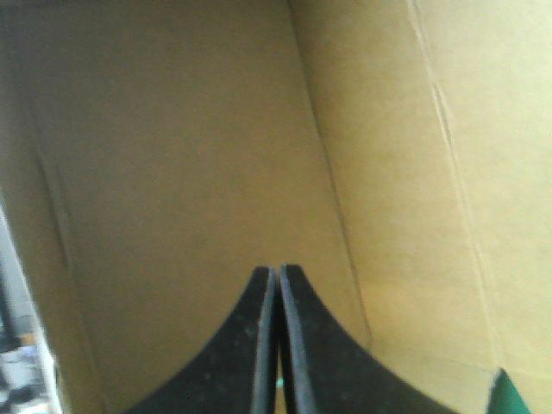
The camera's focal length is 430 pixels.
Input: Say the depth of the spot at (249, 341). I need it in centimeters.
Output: Looks like 7.9 cm.
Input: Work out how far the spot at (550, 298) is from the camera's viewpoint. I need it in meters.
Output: It's about 0.207 m away.
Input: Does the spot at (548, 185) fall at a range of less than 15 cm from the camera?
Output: No.
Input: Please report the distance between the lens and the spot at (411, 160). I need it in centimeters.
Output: Approximately 25.5 cm.
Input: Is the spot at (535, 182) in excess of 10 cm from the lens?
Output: Yes.
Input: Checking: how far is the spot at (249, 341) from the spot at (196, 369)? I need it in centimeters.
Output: Straight line: 1.2 cm.
